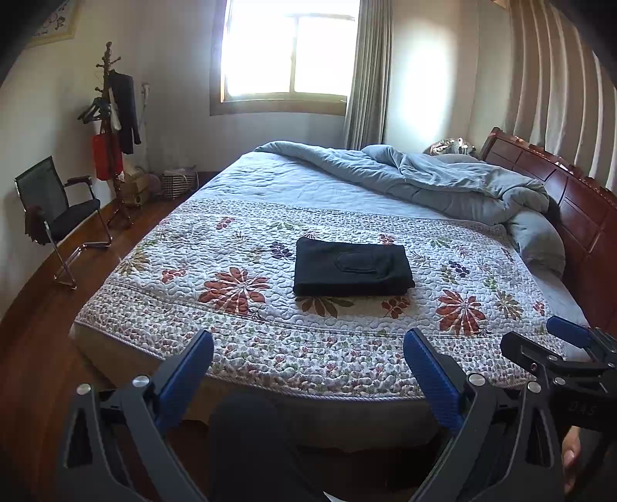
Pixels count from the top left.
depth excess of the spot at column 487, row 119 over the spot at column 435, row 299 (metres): 0.79
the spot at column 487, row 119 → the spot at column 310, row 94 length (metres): 1.71
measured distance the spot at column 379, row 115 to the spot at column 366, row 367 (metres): 2.06
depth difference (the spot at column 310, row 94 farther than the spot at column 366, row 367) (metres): 1.43
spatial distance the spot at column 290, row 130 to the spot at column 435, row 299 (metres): 2.11
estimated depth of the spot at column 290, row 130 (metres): 2.07
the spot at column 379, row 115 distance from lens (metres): 1.74
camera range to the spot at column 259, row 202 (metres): 1.04
